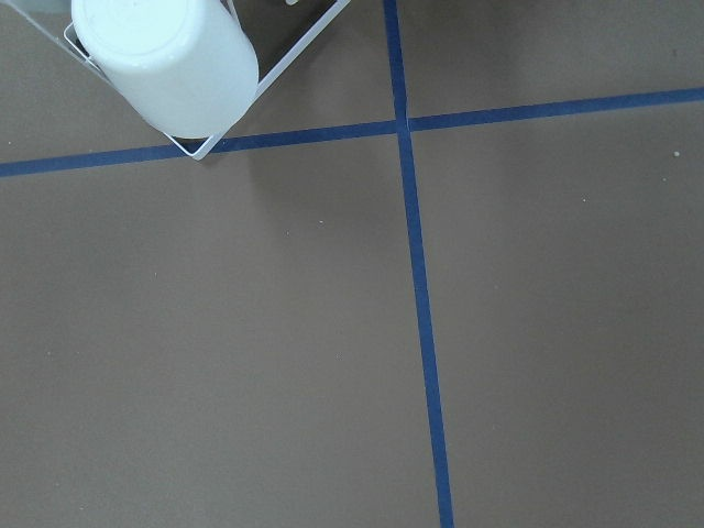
Prompt: what depth is pixel (x=272, y=460) at
Response: 0.375 metres

Prompt: Less than 0.2 metres between the lens and pixel (x=497, y=470)? True or false?
Response: false

Prompt: Distance of pixel (x=266, y=321) from the lens?
Response: 0.376 metres

